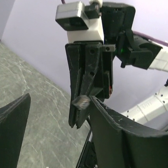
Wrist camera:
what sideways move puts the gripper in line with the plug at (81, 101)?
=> Close to 2.1 centimetres to the right.
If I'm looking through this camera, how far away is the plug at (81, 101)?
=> Somewhere near 14.3 centimetres.
